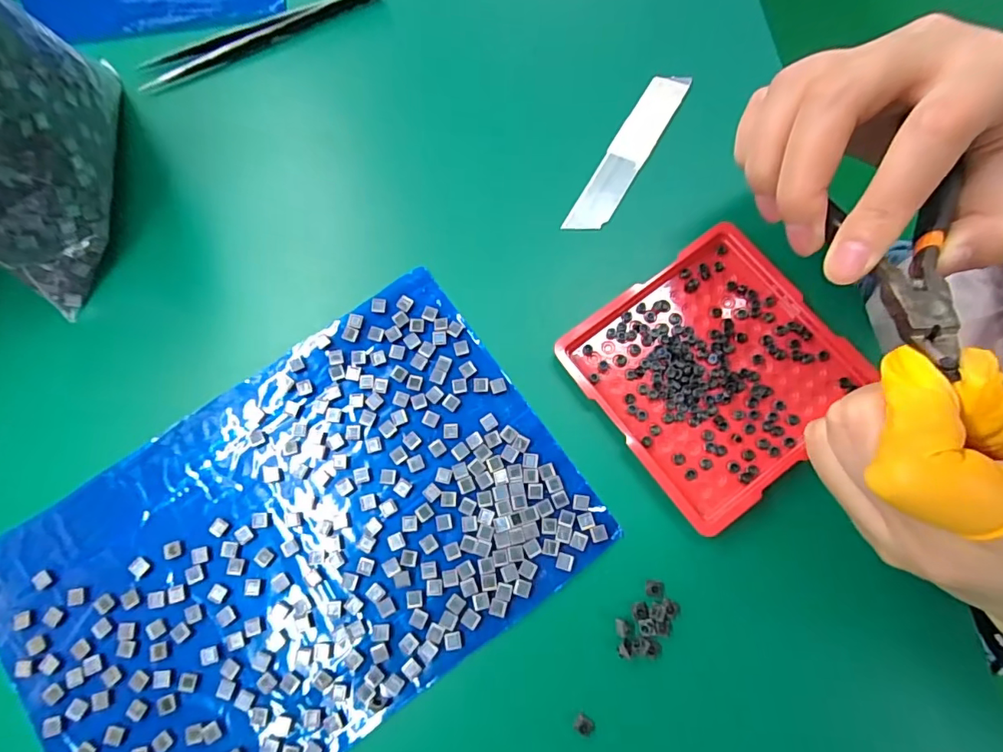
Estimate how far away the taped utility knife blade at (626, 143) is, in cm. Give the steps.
Edges: (673, 76), (581, 230)
True size ≈ 8.7 cm
Size in the image = sqrt((673 - 581)^2 + (230 - 76)^2) = 179 px
Focal length ≈ 500 px
Depth = focal length * true size / size in the image = 500 * 8.7 / 179 = 24.3 cm
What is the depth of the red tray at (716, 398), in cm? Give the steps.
Edges: (640, 283), (792, 468)
True size ≈ 10.2 cm
Size in the image = sqrt((792 - 640)^2 + (468 - 283)^2) = 239 px
Depth = focal length * true size / size in the image = 500 * 10.2 / 239 = 21.3 cm
